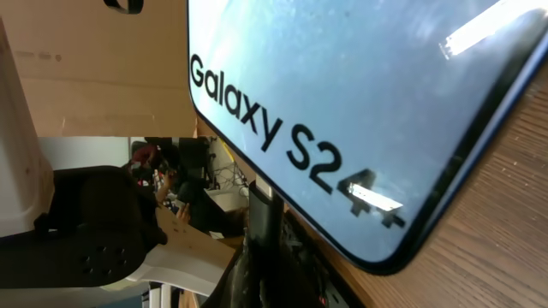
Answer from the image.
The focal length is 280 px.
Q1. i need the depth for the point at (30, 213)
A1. roughly 0.188 meters

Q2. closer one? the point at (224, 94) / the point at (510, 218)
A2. the point at (224, 94)

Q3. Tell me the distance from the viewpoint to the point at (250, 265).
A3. roughly 0.073 meters

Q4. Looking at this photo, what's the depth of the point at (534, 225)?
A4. roughly 0.240 meters

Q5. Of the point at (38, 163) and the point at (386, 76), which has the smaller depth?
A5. the point at (386, 76)

